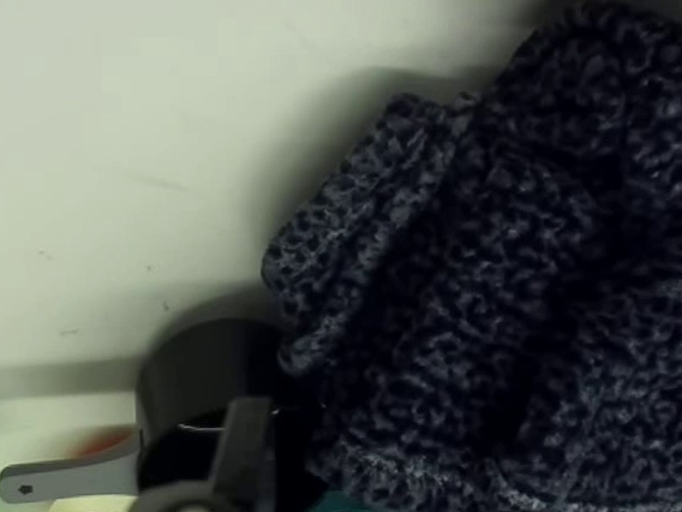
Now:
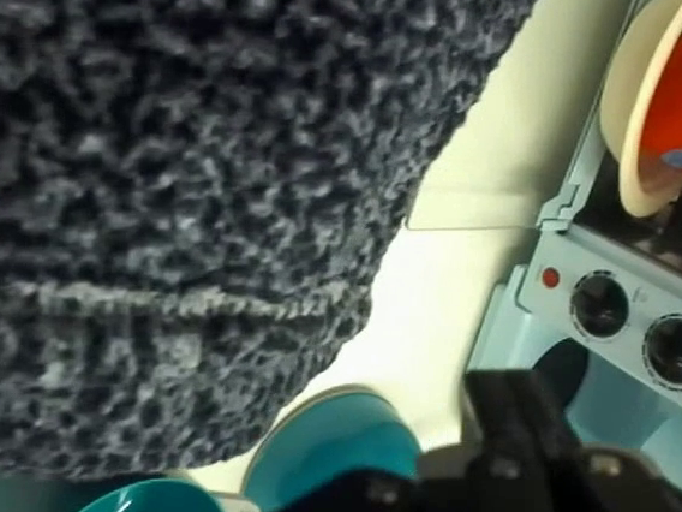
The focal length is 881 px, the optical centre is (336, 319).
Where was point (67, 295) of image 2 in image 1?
[633, 511]
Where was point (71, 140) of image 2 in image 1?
[648, 443]
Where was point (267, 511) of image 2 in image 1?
out of view
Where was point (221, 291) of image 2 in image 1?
out of view
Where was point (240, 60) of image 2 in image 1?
out of view
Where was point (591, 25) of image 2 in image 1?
out of view
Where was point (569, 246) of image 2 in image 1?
out of view
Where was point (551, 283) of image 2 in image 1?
out of view
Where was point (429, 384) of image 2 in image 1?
out of view
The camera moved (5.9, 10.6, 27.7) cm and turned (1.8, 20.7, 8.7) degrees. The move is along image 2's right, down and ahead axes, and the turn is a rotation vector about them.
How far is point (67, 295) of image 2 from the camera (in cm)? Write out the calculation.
Same point in image 1: (633, 511)
Lens distortion: small
Without the rotation = (633, 511) rotated by (-1.8, -20.7, -8.7) degrees = (332, 507)
Parallax in x = 332 - 67 = 265 px
Pixels from centre = 332 - 336 = -4 px
Depth = (focal length * move right - pixels from centre * move ahead) / parallax = (881 * 5.9 - (-4) * 27.7) / 265 = (5197.9 - (-110.8)) / 265 = 5308.7 / 265 = 20.0 cm
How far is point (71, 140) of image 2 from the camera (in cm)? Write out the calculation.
Same point in image 1: (648, 443)
Lens distortion: small
Without the rotation = (648, 443) rotated by (-1.8, -20.7, -8.7) degrees = (335, 441)
Parallax in y = 441 - 140 = 301 px
Pixels from centre = 441 - 319 = 122 px
Depth = (focal length * move down - pixels from centre * move ahead) / parallax = (881 * 10.6 - 122 * 27.7) / 301 = (9338.6 - 3379.4) / 301 = 5959.2 / 301 = 19.8 cm
